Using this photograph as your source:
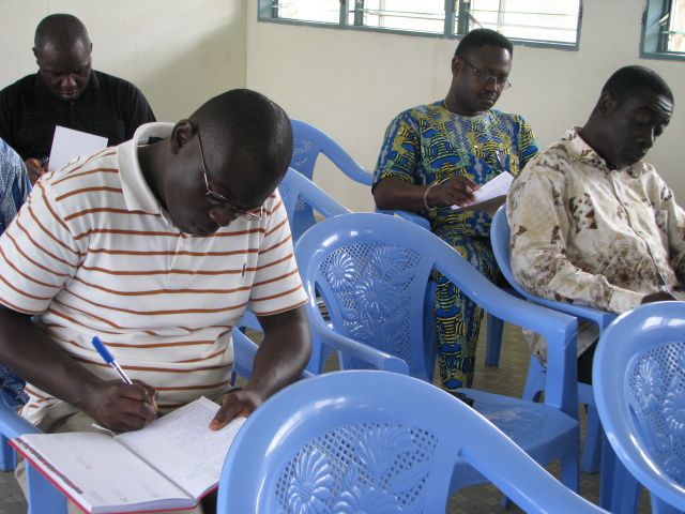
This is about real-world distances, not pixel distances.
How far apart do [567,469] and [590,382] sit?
1.28 ft

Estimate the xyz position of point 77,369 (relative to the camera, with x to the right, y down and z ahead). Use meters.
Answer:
(-0.47, 0.20, 1.57)

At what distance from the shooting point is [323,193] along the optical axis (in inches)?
130

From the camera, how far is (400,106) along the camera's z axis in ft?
17.5

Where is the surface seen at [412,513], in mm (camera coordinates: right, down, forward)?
(101, 370, 1274)

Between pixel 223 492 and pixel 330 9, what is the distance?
16.8 ft

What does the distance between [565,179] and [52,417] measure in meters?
1.57

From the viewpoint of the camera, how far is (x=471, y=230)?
10.5 ft

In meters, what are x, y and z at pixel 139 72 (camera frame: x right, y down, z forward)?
(-1.34, -1.22, 5.84)

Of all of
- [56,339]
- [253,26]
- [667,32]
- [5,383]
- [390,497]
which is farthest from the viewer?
[253,26]

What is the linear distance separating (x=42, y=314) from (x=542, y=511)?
967mm

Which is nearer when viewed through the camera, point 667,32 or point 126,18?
point 667,32

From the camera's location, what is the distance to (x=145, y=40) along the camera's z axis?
5812mm

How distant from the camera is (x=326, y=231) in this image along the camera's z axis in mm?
2412

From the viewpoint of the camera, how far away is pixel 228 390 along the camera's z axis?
177 cm

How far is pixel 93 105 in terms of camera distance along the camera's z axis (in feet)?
11.8

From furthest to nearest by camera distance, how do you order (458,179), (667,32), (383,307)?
(667,32), (458,179), (383,307)

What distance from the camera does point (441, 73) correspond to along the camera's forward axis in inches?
199

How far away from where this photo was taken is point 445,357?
2.81 m

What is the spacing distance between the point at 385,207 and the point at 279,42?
3155 mm

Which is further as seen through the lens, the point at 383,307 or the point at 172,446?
the point at 383,307

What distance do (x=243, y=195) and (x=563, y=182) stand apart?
1.31 meters

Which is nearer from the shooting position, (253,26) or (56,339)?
(56,339)
